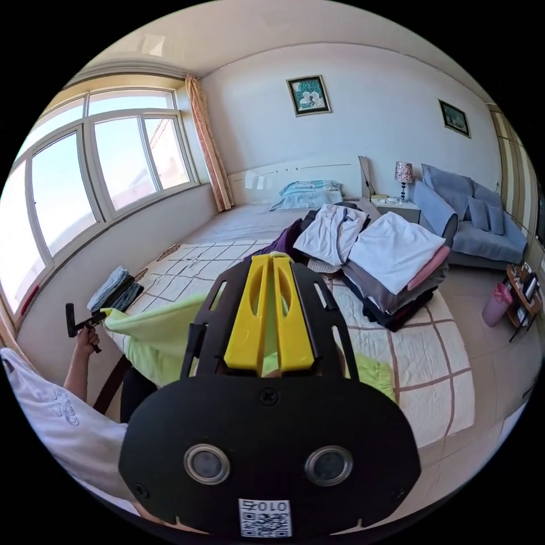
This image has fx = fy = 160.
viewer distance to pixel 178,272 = 97.3 cm
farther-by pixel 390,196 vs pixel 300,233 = 83.4 cm
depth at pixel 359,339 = 41.7 cm
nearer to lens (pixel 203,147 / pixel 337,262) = pixel 337,262
